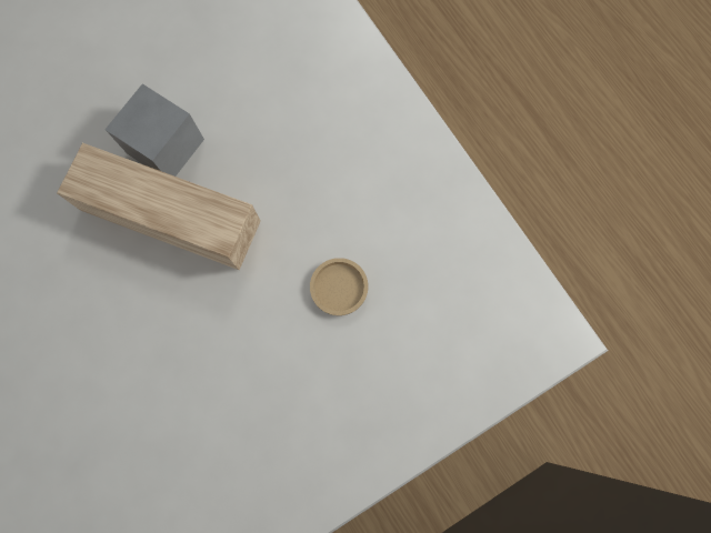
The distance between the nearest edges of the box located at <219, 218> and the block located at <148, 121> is 0.5 cm.
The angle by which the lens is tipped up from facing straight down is 13 degrees.
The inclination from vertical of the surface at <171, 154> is 0 degrees.
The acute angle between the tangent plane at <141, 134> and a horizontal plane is 0 degrees.
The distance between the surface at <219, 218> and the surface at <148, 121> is 11.7 cm.
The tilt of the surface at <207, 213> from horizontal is 0 degrees.
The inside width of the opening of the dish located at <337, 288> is 4.8 cm.
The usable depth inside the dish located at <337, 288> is 0.7 cm.
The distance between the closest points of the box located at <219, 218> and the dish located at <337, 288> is 7.0 cm.
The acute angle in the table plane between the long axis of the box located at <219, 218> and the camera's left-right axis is 21 degrees.
